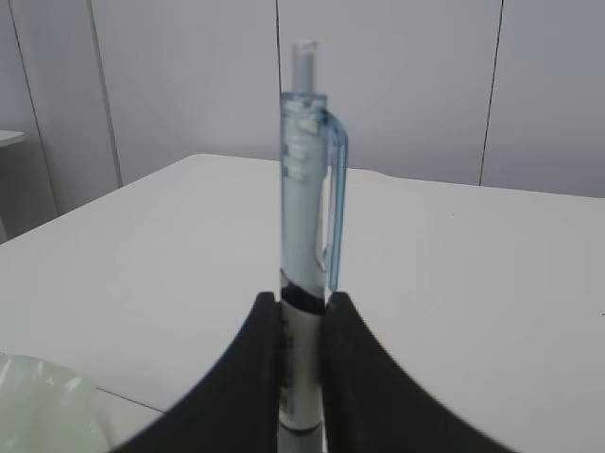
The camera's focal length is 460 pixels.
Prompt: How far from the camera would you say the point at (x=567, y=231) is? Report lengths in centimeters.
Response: 61 cm.

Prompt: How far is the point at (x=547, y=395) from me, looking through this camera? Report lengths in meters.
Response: 0.36 m.

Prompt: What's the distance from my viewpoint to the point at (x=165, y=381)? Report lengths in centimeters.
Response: 39 cm.

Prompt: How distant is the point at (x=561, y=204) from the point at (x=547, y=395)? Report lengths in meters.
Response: 0.41 m.

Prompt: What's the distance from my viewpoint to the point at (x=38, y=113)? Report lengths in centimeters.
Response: 134 cm.

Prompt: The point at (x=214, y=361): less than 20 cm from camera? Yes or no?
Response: No.

